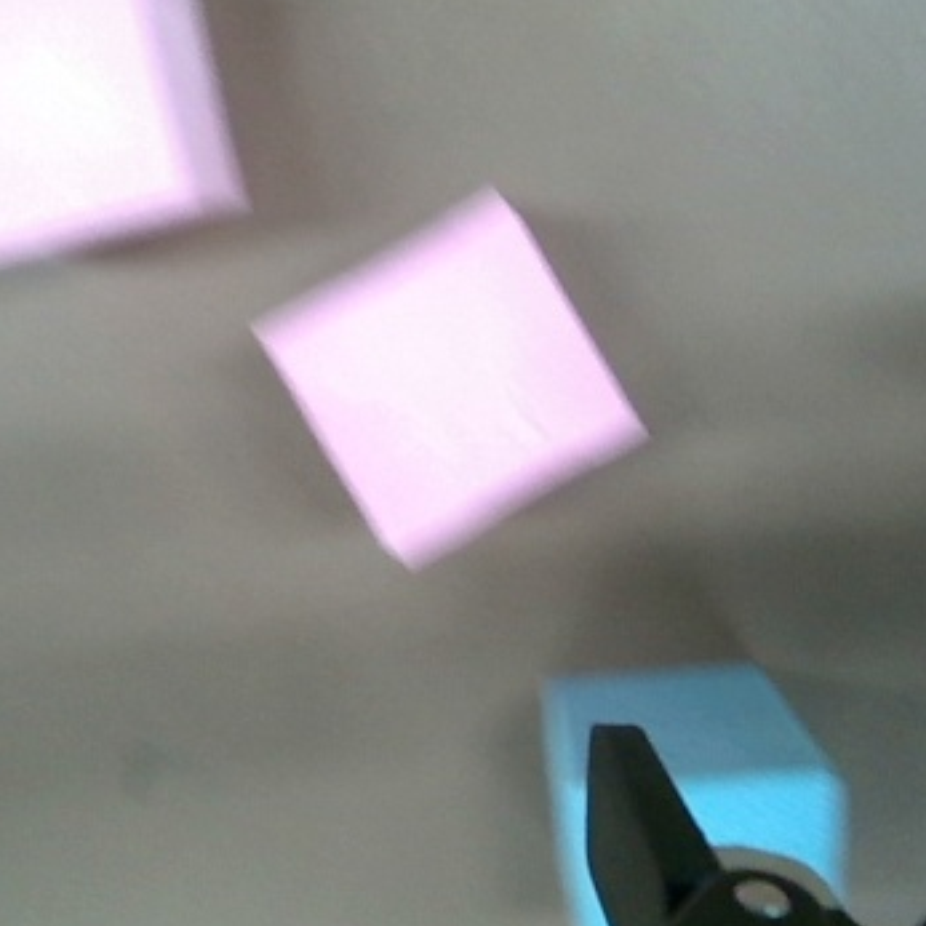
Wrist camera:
Determine the left-right offset of the pale pink block near (x=441, y=366) from the fingertips. Report lengths in centimeters. right 3.1cm
Looking at the image, is the blue block near (x=756, y=780) situated on the gripper's left or right? right
What forward distance along the gripper's pointing direction separates the fingertips from the pale pink block near (x=441, y=366) in centimeters? about 6.7cm
Depth to the blue block near (x=756, y=780), please. Report lengths in centimeters. about 23.5cm
In the wrist camera's image, what's the vertical gap between the pale pink block near (x=441, y=366) and the gripper's pointing direction in centimeters? up 6.2cm
